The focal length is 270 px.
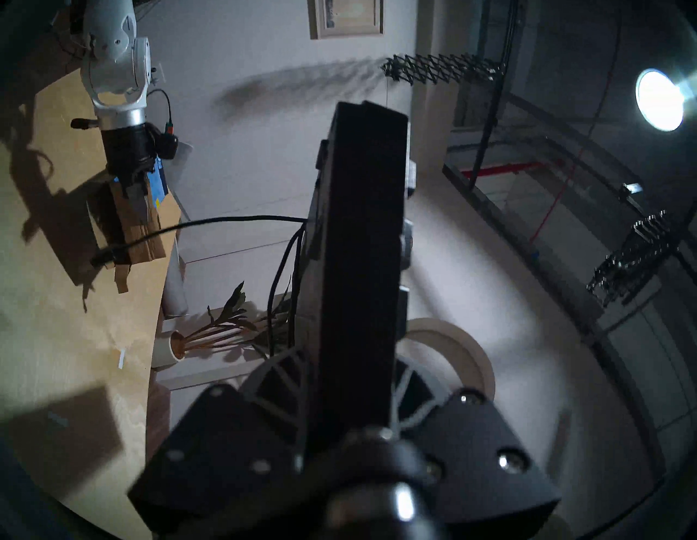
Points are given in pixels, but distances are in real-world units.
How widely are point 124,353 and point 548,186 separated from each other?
4.718 metres

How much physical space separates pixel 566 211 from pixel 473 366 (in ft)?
9.777

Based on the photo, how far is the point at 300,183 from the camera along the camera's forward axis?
2.705 metres

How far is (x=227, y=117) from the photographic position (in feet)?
6.751

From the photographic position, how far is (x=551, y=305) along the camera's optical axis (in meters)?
1.918

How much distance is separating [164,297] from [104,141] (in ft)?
6.308

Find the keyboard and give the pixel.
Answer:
[358,245]

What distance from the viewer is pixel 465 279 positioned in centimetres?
210.4

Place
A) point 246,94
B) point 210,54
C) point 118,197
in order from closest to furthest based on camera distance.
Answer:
1. point 118,197
2. point 210,54
3. point 246,94

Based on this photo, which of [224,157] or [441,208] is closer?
[224,157]

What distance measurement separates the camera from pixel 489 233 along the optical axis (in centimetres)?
245.6

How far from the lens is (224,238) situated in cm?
268.3

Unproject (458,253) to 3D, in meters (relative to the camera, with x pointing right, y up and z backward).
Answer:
(0.999, 0.143, -2.285)

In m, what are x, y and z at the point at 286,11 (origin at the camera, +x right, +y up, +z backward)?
(-0.422, 1.867, -1.581)

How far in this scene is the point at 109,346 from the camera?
45.8cm

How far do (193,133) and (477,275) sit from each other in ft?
8.741

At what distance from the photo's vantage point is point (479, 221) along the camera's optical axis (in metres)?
2.569

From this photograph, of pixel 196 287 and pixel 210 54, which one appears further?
pixel 196 287
